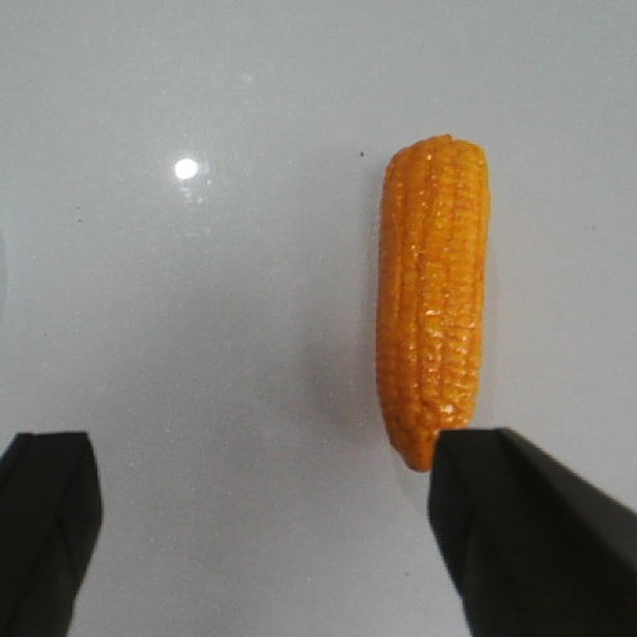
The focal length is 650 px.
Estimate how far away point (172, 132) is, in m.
0.33
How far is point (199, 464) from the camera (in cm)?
27.7
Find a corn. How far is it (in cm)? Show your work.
Pixel: (435, 207)
Edges: (423, 470), (439, 136)
Size in pixels = √((439 - 423)² + (470 - 136)²) = 334 px
Real size ≈ 13.4 cm
Distance from the camera = focal length × real size / size in pixels = 650 × 13.4 / 334 = 26.1 cm
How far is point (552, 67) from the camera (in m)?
0.33
